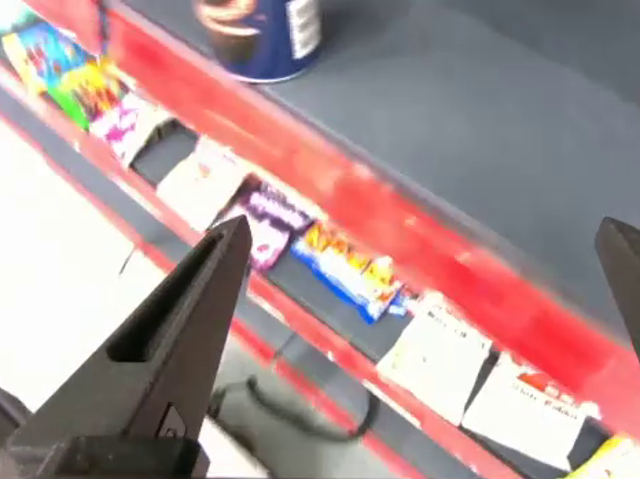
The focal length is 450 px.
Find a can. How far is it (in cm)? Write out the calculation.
Position in the image: (265, 32)
Opposite edges: (210, 41), (319, 41)
Size in pixels = 319 - 210 = 109 px
Physical size ~ 5.9 cm
Distance = focal length * physical size / size in pixels = 450 * 5.9 / 109 = 24.4 cm
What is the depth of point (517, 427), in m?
0.566
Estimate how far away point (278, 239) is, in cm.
67.0
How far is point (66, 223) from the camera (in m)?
1.222
